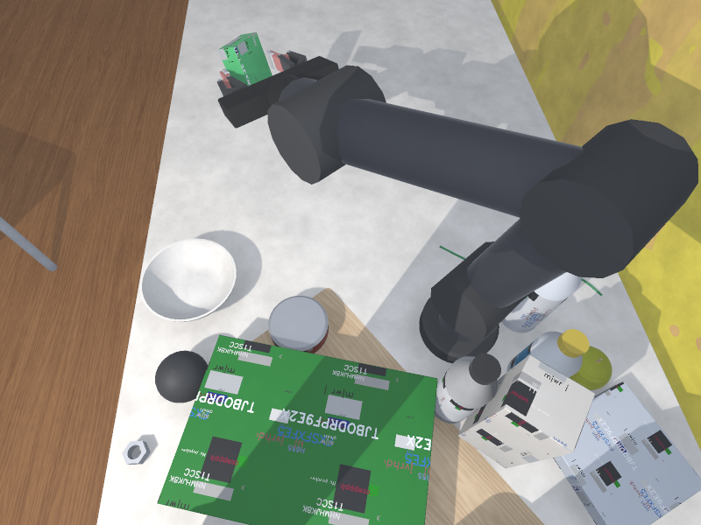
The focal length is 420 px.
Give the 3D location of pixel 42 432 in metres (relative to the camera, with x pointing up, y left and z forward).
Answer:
(-0.485, 0.876, 1.203)

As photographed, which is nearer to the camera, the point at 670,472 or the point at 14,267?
the point at 670,472

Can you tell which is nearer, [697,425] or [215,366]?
[215,366]

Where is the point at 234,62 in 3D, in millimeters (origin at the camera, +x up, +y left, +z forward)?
(299, 173, 631)

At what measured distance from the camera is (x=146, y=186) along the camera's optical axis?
1.659m

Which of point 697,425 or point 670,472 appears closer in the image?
point 670,472

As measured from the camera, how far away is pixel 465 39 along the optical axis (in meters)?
1.006

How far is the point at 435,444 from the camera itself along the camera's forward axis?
0.554m

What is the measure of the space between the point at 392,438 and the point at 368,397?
0.181 feet

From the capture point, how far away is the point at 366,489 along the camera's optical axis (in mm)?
477

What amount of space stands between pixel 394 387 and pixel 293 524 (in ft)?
0.622

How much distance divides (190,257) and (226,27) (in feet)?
2.119

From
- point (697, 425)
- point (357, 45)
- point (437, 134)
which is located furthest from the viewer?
point (357, 45)

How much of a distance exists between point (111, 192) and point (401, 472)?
160.3 cm

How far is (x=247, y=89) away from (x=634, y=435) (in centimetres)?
66.7

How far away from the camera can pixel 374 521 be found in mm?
462

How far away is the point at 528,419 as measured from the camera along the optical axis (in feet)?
1.311

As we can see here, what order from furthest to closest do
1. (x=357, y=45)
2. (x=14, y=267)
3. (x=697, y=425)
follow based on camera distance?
(x=14, y=267) → (x=357, y=45) → (x=697, y=425)

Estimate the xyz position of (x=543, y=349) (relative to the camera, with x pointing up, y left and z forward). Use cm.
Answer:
(-10.5, -23.3, 50.9)

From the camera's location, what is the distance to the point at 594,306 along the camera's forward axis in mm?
662

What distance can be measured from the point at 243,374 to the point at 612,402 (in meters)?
0.489

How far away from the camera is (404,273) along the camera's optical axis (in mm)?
682

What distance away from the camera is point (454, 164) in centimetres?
34.2
